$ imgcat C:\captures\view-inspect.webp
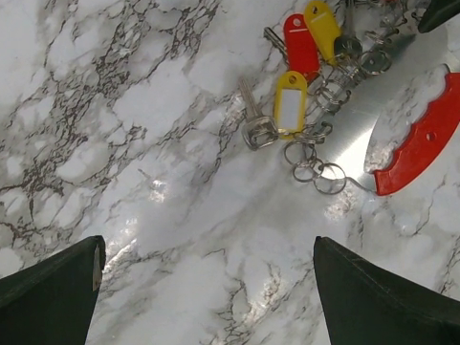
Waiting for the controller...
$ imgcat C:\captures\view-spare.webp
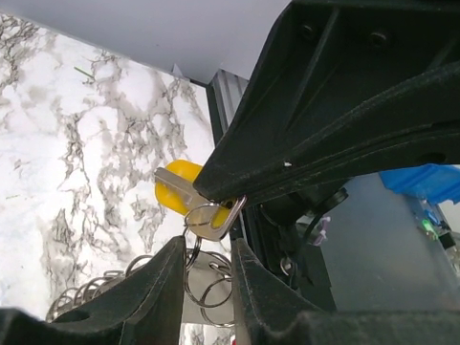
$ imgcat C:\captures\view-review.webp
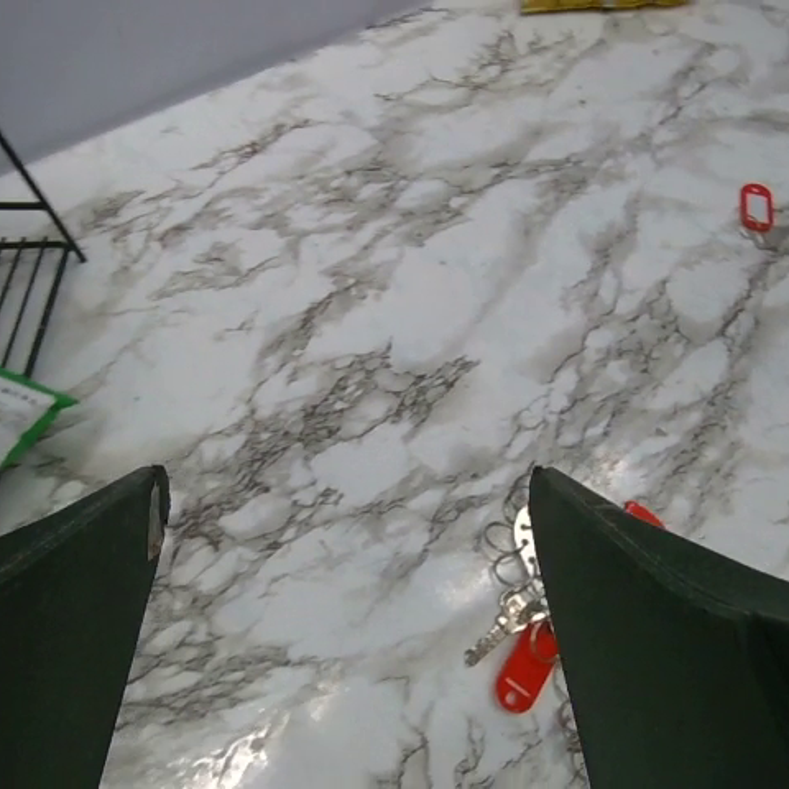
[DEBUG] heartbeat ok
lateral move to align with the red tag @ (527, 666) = Right: 0.083 m.
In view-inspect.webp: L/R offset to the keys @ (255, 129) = Right: 0.030 m.
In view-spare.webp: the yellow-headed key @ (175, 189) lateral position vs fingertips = Left: 0.014 m.
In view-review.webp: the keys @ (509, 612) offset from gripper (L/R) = Right: 0.077 m.
